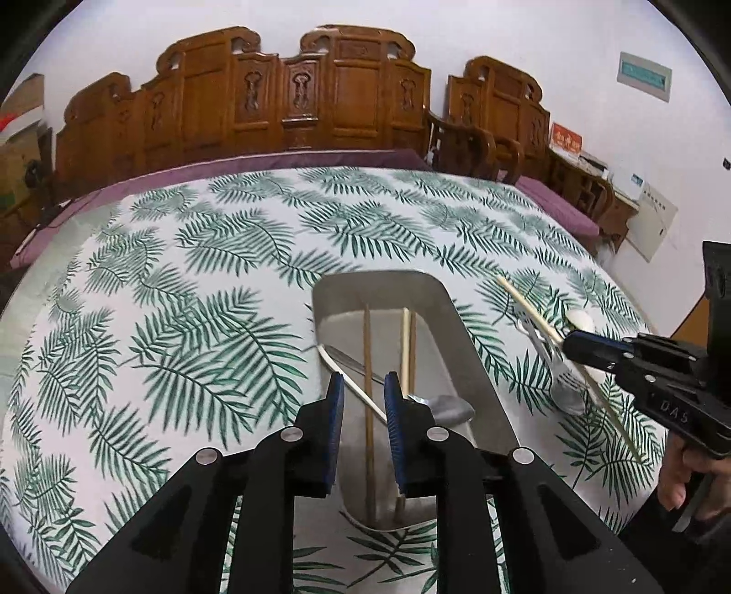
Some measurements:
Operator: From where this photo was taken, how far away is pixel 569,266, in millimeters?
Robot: 434 mm.
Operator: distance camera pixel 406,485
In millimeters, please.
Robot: 66 mm.
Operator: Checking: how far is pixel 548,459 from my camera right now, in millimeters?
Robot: 193 mm.
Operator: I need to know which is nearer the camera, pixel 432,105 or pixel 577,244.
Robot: Pixel 577,244.
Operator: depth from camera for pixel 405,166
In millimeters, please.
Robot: 1015 mm.
